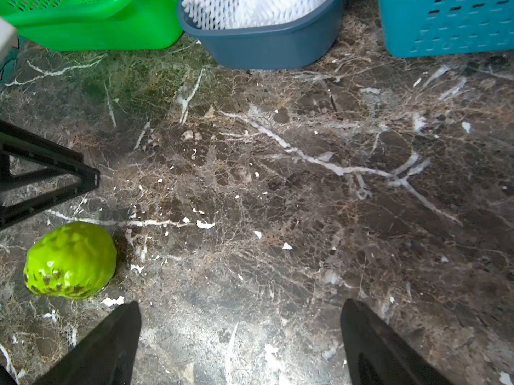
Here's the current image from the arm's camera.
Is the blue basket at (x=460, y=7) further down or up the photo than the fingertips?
up

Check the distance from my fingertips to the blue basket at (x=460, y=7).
208mm

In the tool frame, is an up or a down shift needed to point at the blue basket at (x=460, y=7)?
up

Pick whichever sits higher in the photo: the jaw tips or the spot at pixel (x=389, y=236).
the spot at pixel (x=389, y=236)

